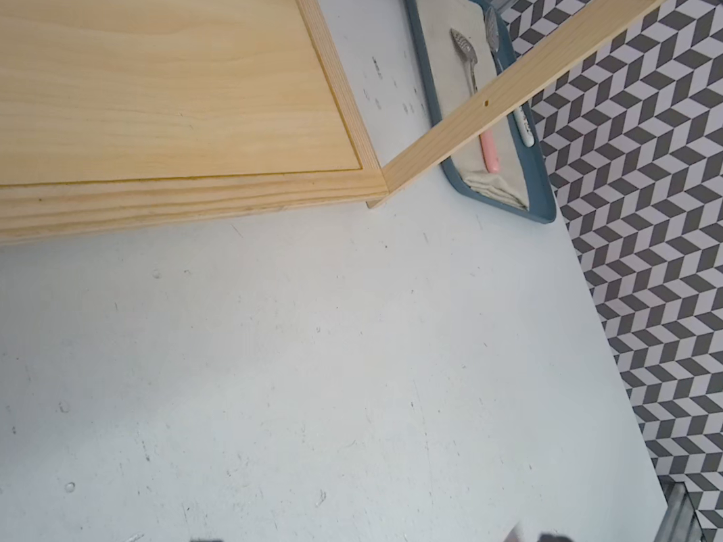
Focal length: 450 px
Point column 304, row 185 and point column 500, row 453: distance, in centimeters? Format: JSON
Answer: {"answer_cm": 26.2}
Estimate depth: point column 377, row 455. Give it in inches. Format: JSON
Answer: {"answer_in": 11.4}
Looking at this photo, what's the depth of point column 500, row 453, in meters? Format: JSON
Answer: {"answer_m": 0.378}
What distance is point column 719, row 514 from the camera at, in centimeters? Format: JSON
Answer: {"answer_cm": 60.7}
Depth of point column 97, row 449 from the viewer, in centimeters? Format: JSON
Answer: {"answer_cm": 18.9}
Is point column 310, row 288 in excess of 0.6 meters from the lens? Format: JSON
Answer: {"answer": false}
